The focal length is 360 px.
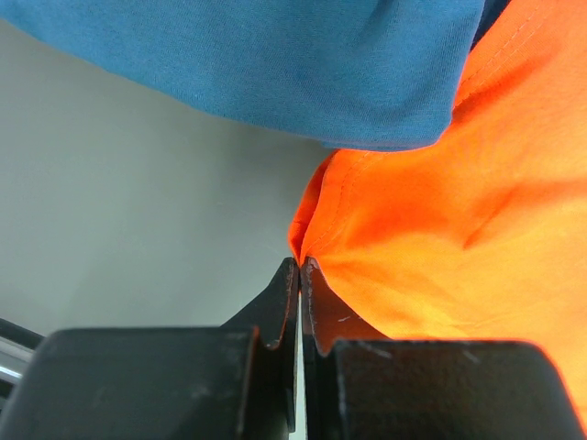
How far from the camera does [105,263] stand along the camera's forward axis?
0.204 m

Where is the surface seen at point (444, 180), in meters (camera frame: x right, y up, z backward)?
(0.072, 0.020, -0.175)

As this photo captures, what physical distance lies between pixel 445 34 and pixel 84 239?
20.0cm

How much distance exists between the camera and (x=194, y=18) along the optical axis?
4.71 inches

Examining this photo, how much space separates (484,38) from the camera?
5.64 inches

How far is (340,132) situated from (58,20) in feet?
0.350

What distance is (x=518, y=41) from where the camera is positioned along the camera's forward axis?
0.146 metres

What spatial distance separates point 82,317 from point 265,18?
202 millimetres

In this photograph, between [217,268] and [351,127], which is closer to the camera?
[351,127]

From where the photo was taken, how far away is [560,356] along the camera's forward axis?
22.5 centimetres

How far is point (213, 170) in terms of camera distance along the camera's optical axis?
0.182 meters

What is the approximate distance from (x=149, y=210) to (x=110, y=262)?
0.043 meters

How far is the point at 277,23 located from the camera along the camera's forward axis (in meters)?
0.124

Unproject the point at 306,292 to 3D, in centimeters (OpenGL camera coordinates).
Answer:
(0.2, -2.1, -10.3)

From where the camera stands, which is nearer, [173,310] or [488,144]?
[488,144]

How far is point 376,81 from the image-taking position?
12.3 cm

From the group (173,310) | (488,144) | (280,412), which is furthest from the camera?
(173,310)
